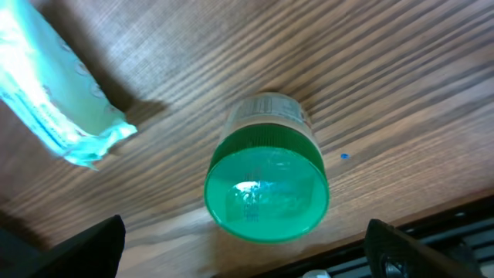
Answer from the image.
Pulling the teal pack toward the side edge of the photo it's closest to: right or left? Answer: left
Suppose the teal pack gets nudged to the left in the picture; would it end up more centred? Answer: no
